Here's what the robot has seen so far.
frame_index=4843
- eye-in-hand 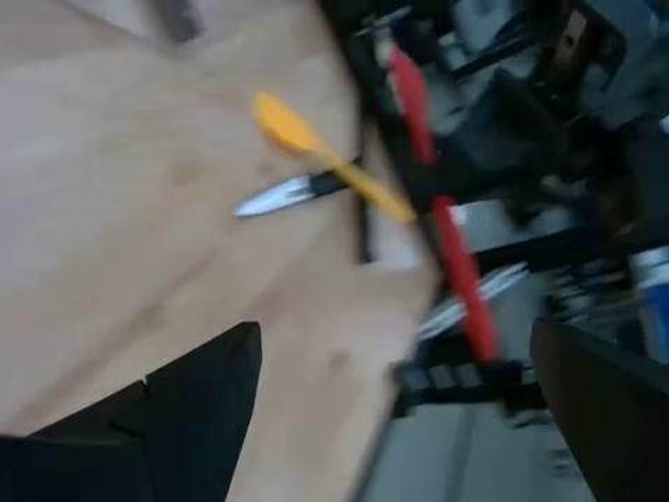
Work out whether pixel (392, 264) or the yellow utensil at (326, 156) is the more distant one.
pixel (392, 264)
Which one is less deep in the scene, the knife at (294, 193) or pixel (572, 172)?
pixel (572, 172)
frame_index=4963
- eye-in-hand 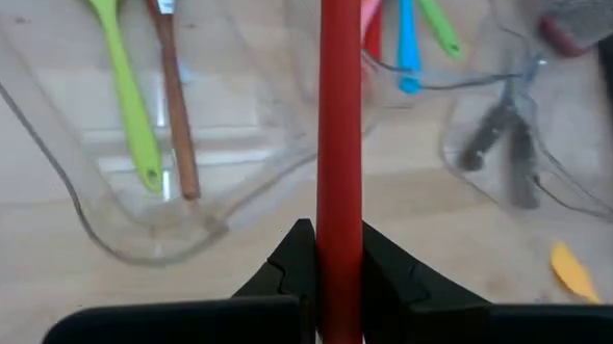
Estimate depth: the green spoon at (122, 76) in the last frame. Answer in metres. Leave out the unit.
0.231
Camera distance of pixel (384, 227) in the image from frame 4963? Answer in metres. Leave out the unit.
0.317
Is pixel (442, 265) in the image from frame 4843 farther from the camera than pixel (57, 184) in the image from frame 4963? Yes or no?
Yes.
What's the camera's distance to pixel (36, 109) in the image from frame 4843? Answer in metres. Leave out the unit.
0.240
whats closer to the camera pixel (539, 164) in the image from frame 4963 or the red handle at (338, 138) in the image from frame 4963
red handle at (338, 138) in the image from frame 4963
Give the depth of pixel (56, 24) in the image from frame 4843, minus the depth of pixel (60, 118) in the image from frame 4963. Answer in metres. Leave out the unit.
0.034
